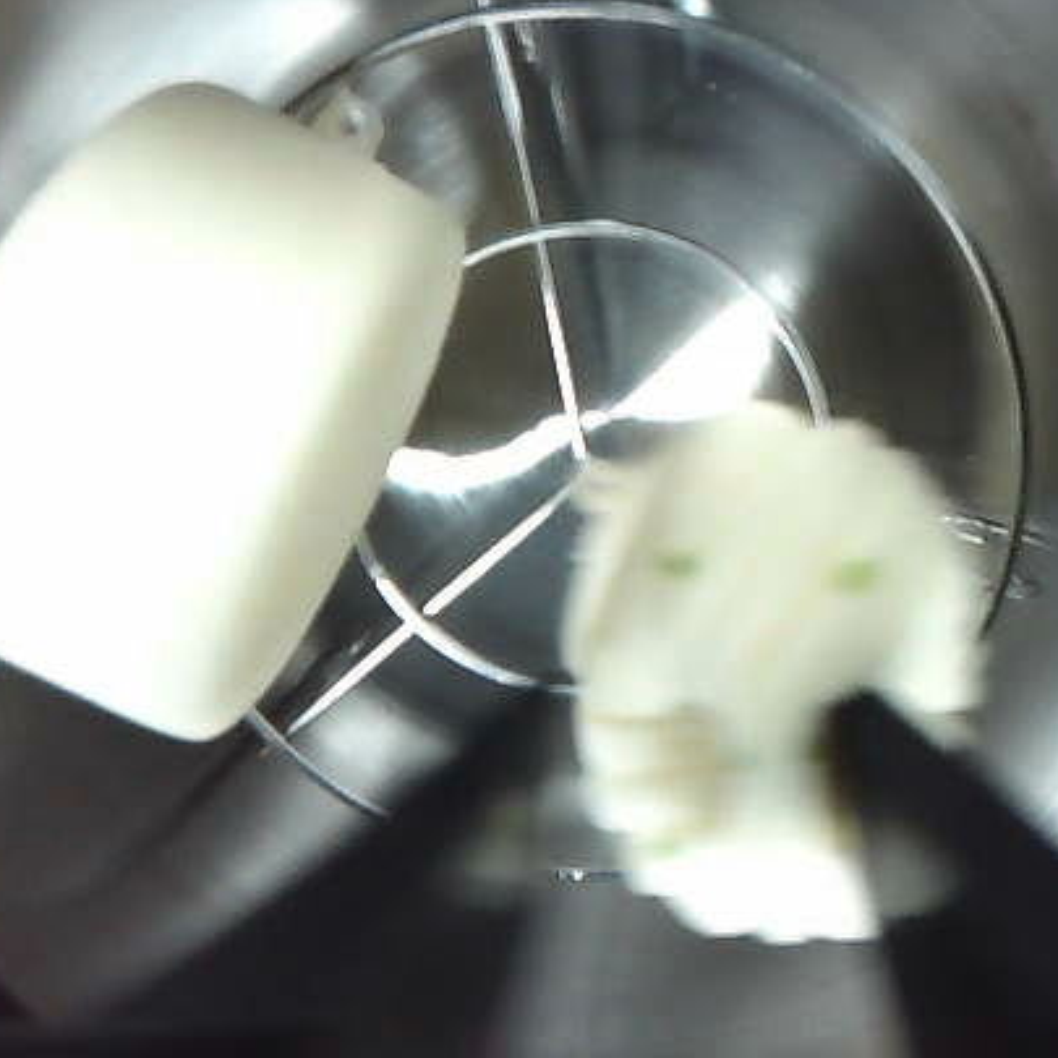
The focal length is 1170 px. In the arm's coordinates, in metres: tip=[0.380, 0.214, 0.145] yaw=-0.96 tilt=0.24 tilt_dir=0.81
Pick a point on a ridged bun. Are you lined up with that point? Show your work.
Ridged bun: pixel (766, 670)
Spot straight below the gripper: (704, 710)
Error right in the picture ≈ 0.005 m
Error up in the picture ≈ 0.010 m
Picture right, in the arm's axes = (cos(yaw), sin(yaw)) = (cos(-0.96), sin(-0.96)) = (0.574, -0.819)
Picture up, in the arm's axes = (-sin(yaw), cos(yaw)) = (0.819, 0.574)
Move = error right · picture right + error up · picture up = 0.005 · (0.574, -0.819) + 0.010 · (0.819, 0.574) = (0.011, 0.002) m
New position = tip + move = (0.380, 0.214) + (0.011, 0.002) = (0.391, 0.216) m
Distance to move = √(0.011² + 0.002²) = 0.011 m
Lined up (within 0.02 m)? 0.011 < 0.02, so yes
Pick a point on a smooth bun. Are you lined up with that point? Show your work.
Smooth bun: pixel (165, 406)
Spot straight below the gripper: (704, 710)
Error right in the picture ≈ -0.046 m
Error up in the picture ≈ 0.034 m
Picture right, in the arm's axes = (cos(yaw), sin(yaw)) = (cos(-0.96), sin(-0.96)) = (0.574, -0.819)
Picture up, in the arm's axes = (-sin(yaw), cos(yaw)) = (0.819, 0.574)
Move = error right · picture right + error up · picture up = -0.046 · (0.574, -0.819) + 0.034 · (0.819, 0.574) = (0.001, 0.057) m
New position = tip + move = (0.380, 0.214) + (0.001, 0.057) = (0.381, 0.271) m
Distance to move = √(0.001² + 0.057²) = 0.057 m
Lined up (within 0.02 m)? 0.057 ≥ 0.02, so no
